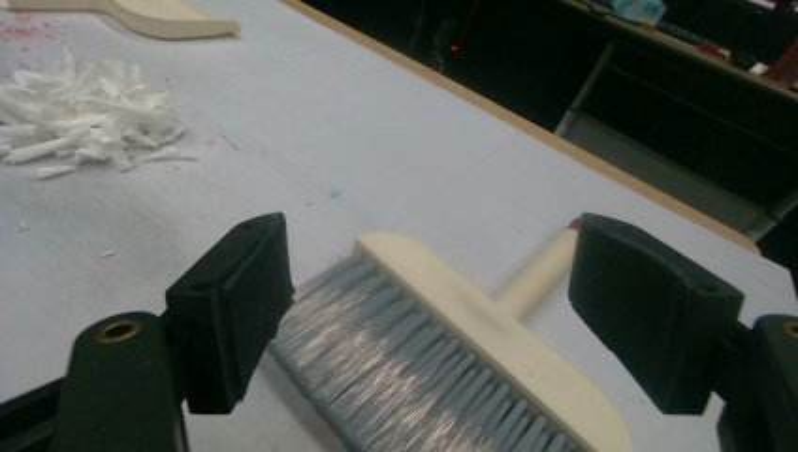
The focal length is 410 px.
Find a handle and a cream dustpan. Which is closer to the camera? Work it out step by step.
Handle: at (520, 296), depth ≈ 24.9 cm
Cream dustpan: at (164, 19), depth ≈ 37.0 cm
Comparison: 24.9 < 37.0
Answer: handle
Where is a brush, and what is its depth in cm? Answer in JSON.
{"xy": [420, 368], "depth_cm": 19.0}
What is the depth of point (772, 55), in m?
1.199
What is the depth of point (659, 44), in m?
0.977
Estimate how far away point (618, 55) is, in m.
1.420
